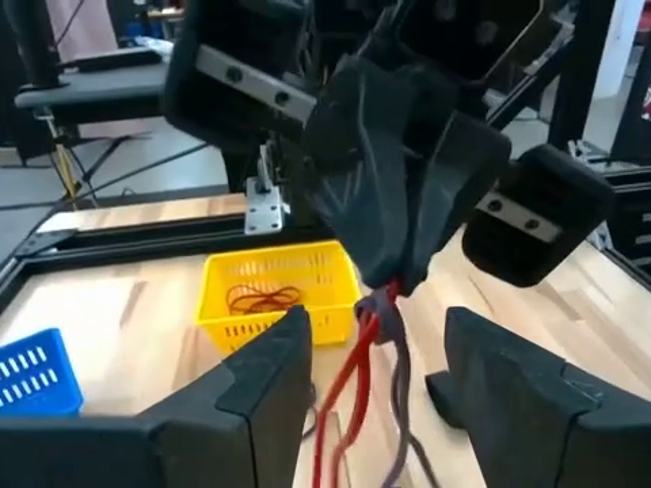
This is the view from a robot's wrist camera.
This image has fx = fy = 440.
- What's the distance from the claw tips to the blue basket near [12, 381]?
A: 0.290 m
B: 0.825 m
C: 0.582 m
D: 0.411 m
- D
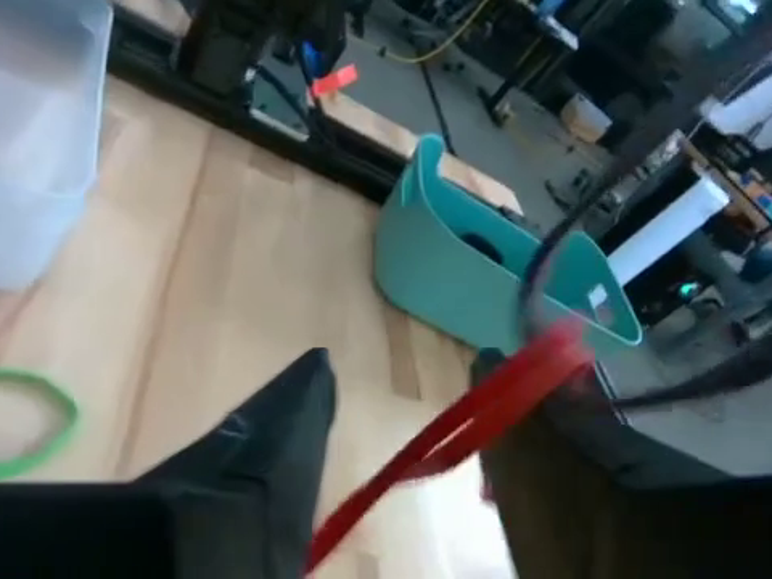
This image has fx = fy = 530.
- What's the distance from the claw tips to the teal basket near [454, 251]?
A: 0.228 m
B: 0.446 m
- A
